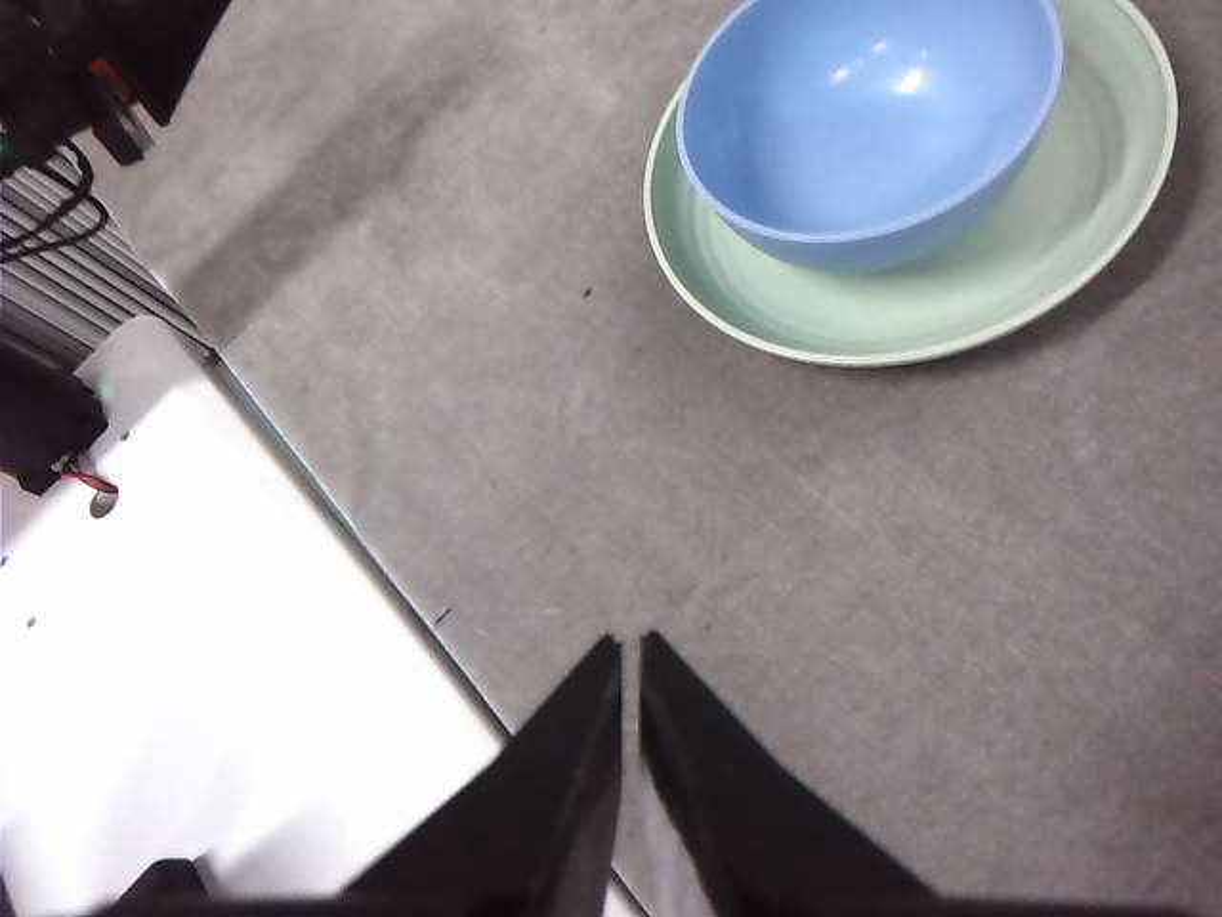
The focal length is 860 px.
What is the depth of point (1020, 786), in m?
0.263
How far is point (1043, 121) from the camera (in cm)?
27.7
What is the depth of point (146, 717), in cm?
39.6
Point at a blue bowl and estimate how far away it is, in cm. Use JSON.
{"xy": [854, 132], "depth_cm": 36.7}
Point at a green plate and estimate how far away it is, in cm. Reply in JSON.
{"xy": [1089, 186], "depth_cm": 32.0}
